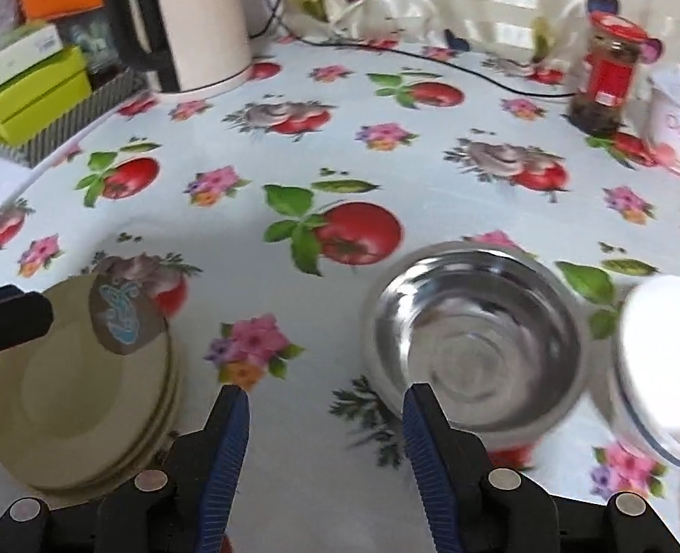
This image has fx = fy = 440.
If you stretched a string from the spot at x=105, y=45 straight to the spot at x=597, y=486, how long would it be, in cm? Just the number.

79.1

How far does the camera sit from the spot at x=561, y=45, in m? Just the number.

0.462

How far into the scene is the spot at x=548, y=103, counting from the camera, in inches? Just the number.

18.1

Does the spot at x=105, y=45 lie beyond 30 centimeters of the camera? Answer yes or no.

Yes.

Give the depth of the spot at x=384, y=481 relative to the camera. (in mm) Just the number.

210

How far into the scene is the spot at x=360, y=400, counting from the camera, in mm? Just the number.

242

